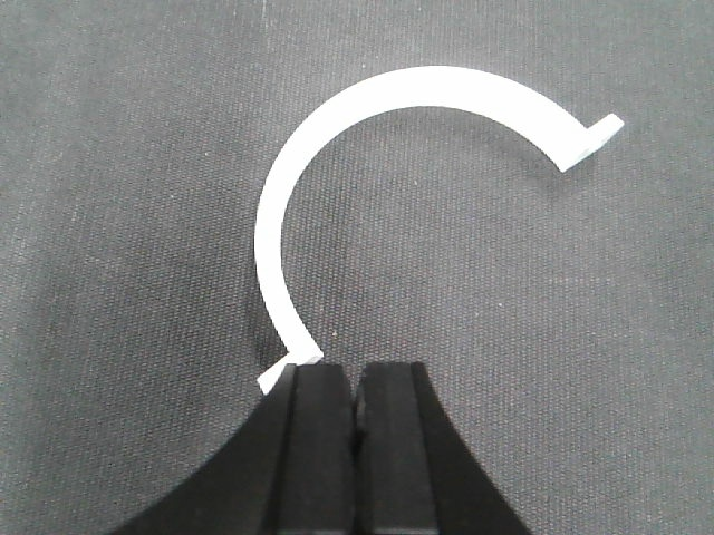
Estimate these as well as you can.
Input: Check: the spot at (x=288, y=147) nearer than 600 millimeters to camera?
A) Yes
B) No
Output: A) Yes
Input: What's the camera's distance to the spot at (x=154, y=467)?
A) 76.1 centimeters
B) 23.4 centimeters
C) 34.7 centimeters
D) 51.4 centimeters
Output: B) 23.4 centimeters
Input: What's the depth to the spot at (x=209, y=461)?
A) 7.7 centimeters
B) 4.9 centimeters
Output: A) 7.7 centimeters
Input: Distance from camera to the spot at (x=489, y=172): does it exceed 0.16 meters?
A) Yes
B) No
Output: A) Yes
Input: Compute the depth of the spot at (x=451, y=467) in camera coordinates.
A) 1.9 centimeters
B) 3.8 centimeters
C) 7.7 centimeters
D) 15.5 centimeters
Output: C) 7.7 centimeters
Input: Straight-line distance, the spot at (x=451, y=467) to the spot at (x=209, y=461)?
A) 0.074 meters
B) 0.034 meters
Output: B) 0.034 meters
